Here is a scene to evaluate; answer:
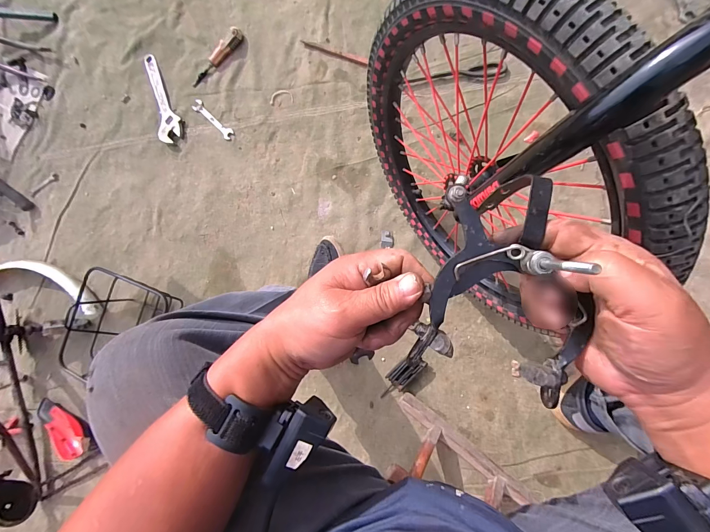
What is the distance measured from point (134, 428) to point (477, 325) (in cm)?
60.3

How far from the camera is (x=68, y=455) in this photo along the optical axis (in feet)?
2.840

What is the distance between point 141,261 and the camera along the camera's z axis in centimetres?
86.2

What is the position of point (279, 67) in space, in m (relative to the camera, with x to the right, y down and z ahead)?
(-0.188, -0.493, 0.806)

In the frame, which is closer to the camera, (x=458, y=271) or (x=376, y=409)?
(x=458, y=271)

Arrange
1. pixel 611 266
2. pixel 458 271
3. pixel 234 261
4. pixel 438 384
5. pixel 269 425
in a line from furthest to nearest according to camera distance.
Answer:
pixel 234 261, pixel 438 384, pixel 269 425, pixel 458 271, pixel 611 266

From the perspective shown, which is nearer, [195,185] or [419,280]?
[419,280]

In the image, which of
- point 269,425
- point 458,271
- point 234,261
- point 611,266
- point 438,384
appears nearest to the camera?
point 611,266

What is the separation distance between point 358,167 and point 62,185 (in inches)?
32.58

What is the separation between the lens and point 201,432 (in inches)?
9.31

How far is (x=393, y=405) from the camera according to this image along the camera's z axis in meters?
0.713

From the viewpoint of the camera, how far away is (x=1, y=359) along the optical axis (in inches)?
34.40

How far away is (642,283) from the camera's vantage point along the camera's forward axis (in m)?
0.168

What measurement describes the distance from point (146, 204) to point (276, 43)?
533 mm

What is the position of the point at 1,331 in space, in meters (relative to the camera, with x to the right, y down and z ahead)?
(-0.893, 0.166, 0.819)

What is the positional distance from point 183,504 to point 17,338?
1037 millimetres

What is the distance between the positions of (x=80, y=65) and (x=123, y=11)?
18.8cm

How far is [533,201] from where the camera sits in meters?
0.222

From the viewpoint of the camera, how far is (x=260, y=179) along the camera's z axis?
0.807m

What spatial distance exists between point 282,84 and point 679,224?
0.817m

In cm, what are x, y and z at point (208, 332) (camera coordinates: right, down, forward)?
(-15.6, 7.1, 34.4)

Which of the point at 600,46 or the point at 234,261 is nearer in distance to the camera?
the point at 600,46

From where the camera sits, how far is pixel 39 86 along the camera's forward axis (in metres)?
0.894
